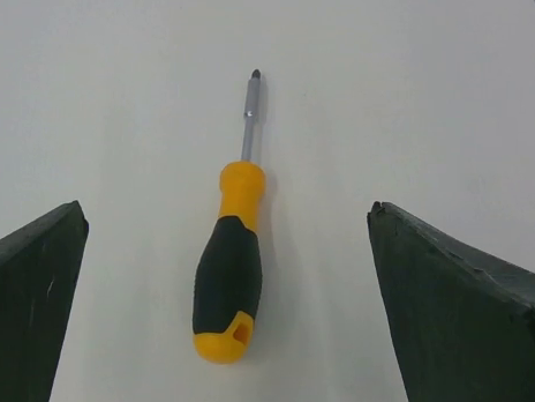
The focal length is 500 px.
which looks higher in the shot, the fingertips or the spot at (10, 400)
In the shot, the fingertips appear higher than the spot at (10, 400).
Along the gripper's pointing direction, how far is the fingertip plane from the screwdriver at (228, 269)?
Ignoring sideways offset, the screwdriver at (228, 269) is ahead of the fingertips along the approach axis by 1.1 inches.
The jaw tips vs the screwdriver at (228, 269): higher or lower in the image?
The jaw tips are higher in the image.
